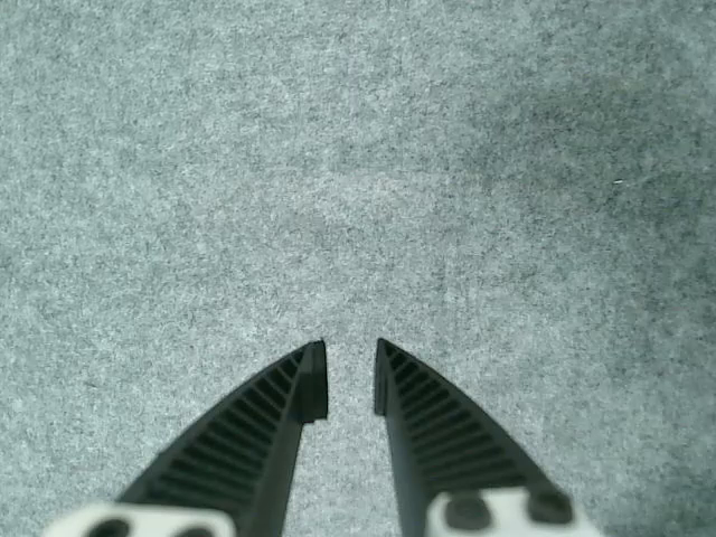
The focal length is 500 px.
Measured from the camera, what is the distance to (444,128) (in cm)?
26.1

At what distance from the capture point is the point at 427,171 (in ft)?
0.86

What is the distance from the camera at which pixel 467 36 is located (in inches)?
10.10

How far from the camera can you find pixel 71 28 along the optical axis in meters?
0.30

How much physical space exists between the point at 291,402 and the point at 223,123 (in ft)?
0.72

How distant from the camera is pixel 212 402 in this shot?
11.76 inches

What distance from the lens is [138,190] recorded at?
299mm

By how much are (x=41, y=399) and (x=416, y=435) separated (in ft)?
1.04

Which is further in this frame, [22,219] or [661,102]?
[22,219]

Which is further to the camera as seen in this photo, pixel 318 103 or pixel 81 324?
pixel 81 324

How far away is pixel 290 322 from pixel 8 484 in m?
0.23

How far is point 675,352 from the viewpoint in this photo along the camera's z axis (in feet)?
0.81

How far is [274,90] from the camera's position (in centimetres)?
27.9

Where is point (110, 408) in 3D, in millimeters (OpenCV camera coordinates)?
(-151, 86, 312)

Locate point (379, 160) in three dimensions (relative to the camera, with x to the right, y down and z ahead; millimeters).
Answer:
(13, -58, 269)

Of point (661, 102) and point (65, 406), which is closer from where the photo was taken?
point (661, 102)

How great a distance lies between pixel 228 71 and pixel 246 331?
0.485ft

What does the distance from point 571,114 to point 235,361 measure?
0.22 m

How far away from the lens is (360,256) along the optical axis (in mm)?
275

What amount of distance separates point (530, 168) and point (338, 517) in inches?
8.55

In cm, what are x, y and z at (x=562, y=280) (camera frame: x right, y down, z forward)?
(10.4, 0.5, 25.5)
